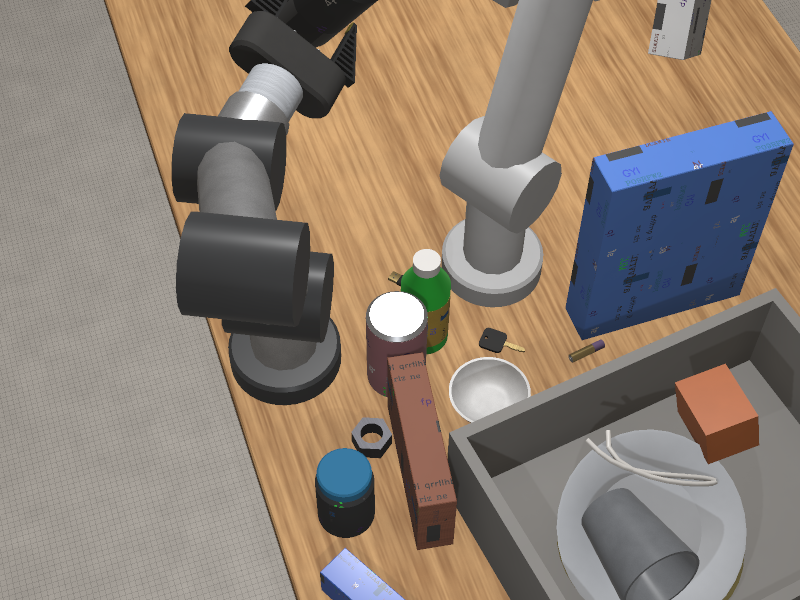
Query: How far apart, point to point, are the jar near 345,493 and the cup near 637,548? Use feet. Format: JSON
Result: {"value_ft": 1.0}
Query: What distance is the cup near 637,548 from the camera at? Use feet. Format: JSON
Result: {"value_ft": 4.2}
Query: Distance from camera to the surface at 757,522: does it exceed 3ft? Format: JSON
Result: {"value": true}
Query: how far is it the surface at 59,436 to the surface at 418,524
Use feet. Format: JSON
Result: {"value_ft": 3.6}
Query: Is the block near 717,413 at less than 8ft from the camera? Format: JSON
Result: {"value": true}
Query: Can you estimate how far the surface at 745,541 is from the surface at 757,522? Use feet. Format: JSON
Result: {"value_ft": 0.2}
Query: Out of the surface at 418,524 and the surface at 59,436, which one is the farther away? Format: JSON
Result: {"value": "surface at 59,436"}
